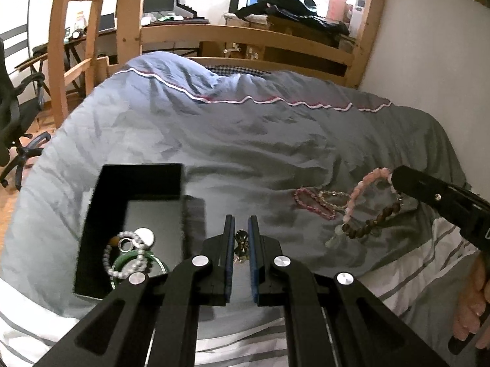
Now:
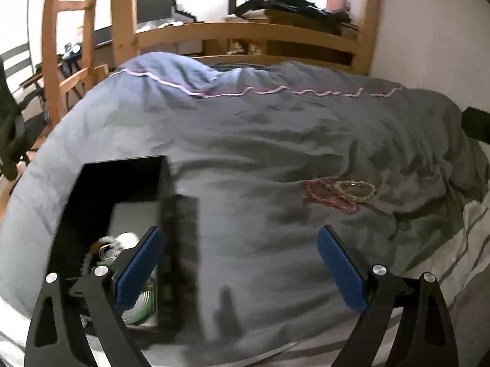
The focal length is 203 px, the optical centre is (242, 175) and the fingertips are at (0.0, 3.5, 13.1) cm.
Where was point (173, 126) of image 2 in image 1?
[179, 131]
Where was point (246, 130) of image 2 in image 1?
[244, 140]
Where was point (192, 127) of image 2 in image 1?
[196, 133]
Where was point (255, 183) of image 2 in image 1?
[252, 189]
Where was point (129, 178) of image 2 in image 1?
[145, 180]
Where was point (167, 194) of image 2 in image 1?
[182, 197]
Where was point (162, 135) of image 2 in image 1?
[169, 139]
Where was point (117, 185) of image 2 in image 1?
[132, 185]
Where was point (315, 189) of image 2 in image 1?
[301, 197]
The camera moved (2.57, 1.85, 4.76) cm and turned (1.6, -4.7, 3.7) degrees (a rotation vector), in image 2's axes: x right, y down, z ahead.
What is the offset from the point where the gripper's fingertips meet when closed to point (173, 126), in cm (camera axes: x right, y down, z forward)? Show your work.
In image 1: (179, 131)
Lens distortion: small
Corrected for the turn = (179, 131) rotated by (-1.6, 4.7, -3.7) degrees = (195, 141)
Shift in x = 195 - 173 = 22 px
Pixels from centre = 195 - 242 = -47 px
Depth = (focal length * move right - pixels from centre * move ahead) / shift = (203 * 2.57 - (-47) * 4.76) / 22 = (521.71 - (-223.72)) / 22 = 745.43 / 22 = 33.9 cm
Right of the camera ~ -12.2 cm
Down from the camera ~ -8.8 cm
Offset = (right, down, depth) - fingertips = (-12.2, -8.8, 33.9) - (0.0, 3.5, 13.1) = (-12.2, -12.3, 20.8) cm
Between the fingers? no
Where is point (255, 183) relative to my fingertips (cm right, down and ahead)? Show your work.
In image 1: (252, 189)
Lens distortion: small
Corrected for the turn = (252, 189) rotated by (-1.6, 4.7, -3.7) degrees = (270, 194)
Shift in x = 270 - 255 = 15 px
Pixels from centre = 270 - 242 = 28 px
Depth = (focal length * move right - pixels from centre * move ahead) / shift = (203 * 2.57 - 28 * 4.76) / 15 = (521.71 - 133.28) / 15 = 388.43 / 15 = 25.9 cm
Right of the camera ~ 1.8 cm
Down from the camera ~ 1.1 cm
Offset = (right, down, depth) - fingertips = (1.8, 1.1, 25.9) - (0.0, 3.5, 13.1) = (1.8, -2.4, 12.8) cm
Between the fingers? no
